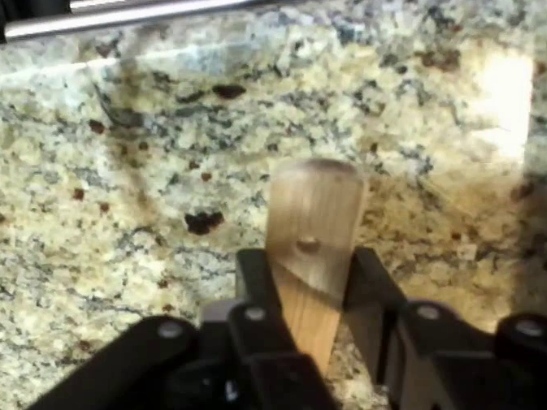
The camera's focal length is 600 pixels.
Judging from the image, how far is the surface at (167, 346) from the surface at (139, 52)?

11.4cm

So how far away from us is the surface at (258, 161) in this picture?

21.2cm

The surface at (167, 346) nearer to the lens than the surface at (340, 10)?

yes

